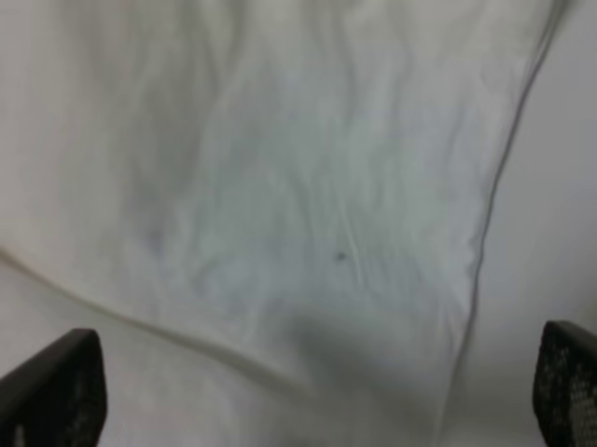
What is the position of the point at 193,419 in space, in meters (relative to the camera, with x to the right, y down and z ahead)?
(-0.041, 0.076, 0.224)

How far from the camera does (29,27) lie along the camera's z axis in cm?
18.2

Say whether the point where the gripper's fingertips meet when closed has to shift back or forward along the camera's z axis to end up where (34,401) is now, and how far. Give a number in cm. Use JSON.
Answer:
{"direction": "back", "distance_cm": 2.6}

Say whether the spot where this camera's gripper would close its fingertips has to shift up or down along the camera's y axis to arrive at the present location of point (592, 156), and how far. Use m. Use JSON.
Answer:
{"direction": "up", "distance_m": 0.055}

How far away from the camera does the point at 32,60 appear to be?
182mm

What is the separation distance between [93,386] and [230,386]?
0.355 ft

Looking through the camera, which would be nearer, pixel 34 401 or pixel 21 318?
pixel 34 401

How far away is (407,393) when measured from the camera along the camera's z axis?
0.711 ft

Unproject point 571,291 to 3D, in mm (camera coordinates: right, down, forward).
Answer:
(102, 24, 210)

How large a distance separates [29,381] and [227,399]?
0.434ft

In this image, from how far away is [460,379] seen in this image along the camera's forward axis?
0.723 feet

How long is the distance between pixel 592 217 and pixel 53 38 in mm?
194

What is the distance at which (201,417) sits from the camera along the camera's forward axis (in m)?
0.22

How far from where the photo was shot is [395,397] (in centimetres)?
21.7

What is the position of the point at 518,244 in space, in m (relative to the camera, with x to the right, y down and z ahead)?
(0.081, 0.006, 0.206)

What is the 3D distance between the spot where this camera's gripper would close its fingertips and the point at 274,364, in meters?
0.10

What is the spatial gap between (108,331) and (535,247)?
160 mm

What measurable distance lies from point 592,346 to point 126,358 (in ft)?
0.55

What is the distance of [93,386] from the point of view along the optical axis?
0.12 meters

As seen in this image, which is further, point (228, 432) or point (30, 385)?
point (228, 432)

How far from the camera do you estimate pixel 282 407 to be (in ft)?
0.72

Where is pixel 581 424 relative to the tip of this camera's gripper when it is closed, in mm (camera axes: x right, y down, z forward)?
(46, 5, -19)

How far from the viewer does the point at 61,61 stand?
0.602ft
